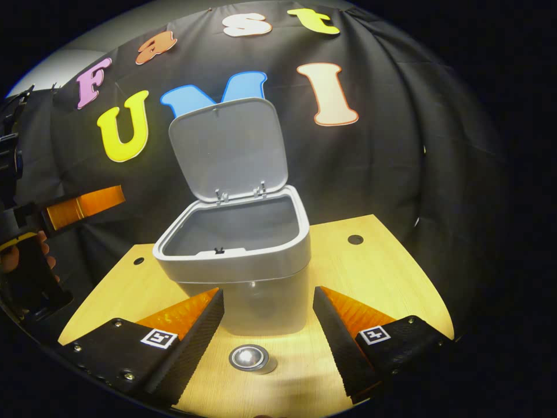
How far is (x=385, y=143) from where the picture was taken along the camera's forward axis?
0.577 m

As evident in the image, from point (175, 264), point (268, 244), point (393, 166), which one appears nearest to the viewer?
point (175, 264)

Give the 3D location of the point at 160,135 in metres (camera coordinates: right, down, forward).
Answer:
(-0.389, -0.283, 0.488)

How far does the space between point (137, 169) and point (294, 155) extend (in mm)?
569

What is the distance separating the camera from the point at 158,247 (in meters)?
0.203

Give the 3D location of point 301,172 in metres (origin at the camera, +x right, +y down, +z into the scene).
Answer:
(0.079, -0.139, 0.609)

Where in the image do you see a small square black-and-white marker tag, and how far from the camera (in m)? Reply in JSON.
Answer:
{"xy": [158, 338], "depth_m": 0.053}

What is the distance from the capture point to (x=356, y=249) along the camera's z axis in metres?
0.543

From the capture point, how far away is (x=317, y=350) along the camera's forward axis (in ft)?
0.838

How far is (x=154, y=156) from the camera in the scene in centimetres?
51.8

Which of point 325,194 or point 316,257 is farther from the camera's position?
point 325,194

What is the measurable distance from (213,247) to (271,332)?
23.6 cm

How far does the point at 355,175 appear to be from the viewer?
63.1 cm

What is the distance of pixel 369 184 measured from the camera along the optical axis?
2.139ft

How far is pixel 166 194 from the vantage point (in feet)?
1.924

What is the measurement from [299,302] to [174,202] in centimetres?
58.1

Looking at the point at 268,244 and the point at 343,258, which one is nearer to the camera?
the point at 268,244

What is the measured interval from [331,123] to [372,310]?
606 millimetres
